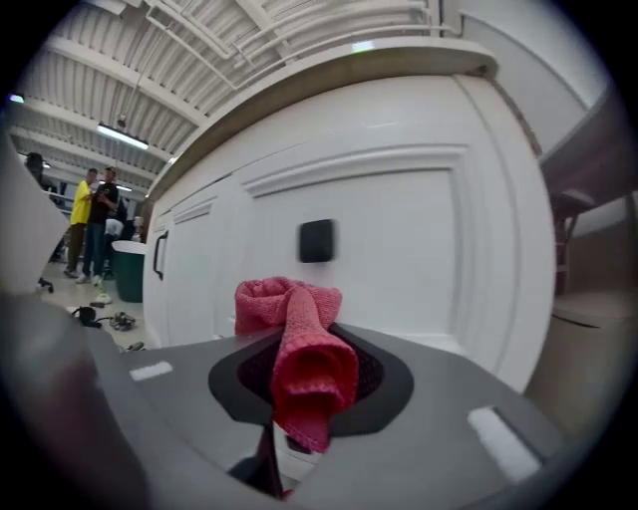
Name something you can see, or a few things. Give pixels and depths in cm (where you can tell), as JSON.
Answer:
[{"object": "pinkish-red knitted cloth", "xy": [304, 344]}, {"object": "square black knob", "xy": [316, 240], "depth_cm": 11.7}, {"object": "black bar handle", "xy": [156, 254]}, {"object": "white wooden sink cabinet", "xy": [429, 248], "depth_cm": 9.5}, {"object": "dark green bin", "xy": [129, 271]}]

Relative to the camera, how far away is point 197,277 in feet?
0.684

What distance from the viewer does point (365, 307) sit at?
111 mm

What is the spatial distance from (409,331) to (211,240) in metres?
0.261

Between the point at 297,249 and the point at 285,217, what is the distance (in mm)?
36

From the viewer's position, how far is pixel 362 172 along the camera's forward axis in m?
0.118

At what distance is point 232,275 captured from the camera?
0.170m

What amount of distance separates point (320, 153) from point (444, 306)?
17.1 centimetres

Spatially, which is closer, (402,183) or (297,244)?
(402,183)

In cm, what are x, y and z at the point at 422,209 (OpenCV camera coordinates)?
(7.8, -3.3, 9.8)

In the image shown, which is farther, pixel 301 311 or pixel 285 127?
pixel 285 127

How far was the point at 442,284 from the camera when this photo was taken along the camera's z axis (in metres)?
0.089

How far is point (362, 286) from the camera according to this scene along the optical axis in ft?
0.372

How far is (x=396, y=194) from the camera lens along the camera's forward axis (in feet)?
0.349

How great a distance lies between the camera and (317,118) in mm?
141

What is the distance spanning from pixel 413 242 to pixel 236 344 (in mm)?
132

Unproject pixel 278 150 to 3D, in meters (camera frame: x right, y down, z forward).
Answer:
(-0.049, -0.124, 0.160)

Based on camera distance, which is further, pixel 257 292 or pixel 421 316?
pixel 257 292
